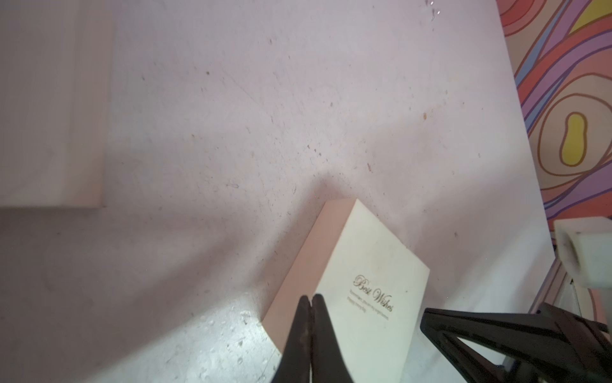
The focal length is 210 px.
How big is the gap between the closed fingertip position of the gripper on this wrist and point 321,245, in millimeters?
47

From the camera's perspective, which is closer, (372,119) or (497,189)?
(372,119)

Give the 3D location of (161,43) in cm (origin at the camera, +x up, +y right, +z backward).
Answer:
(7.6, -8.3, -12.0)

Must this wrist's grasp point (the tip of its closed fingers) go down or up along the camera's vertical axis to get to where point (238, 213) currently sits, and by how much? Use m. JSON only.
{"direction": "up", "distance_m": 0.036}

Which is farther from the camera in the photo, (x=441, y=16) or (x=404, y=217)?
(x=441, y=16)

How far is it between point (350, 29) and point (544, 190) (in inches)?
21.64

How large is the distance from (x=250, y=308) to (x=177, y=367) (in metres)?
0.043

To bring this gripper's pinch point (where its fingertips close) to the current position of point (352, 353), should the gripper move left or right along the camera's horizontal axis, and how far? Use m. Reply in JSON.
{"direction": "right", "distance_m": 0.026}

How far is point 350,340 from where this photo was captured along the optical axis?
128 millimetres

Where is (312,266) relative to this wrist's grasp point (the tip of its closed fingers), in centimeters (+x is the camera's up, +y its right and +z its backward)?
(0.5, 0.3, -3.8)

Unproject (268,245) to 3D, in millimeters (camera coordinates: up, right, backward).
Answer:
(-35, -26, -142)

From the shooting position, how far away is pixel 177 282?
116mm

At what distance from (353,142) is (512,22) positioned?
0.511 metres

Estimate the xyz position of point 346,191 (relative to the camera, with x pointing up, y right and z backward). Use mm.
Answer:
(-2, 32, -177)

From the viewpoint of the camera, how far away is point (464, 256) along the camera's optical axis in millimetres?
258

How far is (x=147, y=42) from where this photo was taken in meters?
0.117

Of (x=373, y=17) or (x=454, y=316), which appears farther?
(x=373, y=17)

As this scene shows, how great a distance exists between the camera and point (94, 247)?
10.0 centimetres

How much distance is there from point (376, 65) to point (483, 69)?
0.808 feet

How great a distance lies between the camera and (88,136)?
102 millimetres

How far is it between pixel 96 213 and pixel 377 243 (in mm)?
157

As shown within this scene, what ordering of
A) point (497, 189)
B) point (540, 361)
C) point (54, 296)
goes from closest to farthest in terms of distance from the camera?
point (54, 296) < point (540, 361) < point (497, 189)

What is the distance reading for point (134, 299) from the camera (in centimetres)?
10.6

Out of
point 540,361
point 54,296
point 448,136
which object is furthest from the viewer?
point 448,136

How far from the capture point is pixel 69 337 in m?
0.094

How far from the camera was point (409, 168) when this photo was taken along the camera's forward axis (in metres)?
0.221

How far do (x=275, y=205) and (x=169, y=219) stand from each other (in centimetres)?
6.1
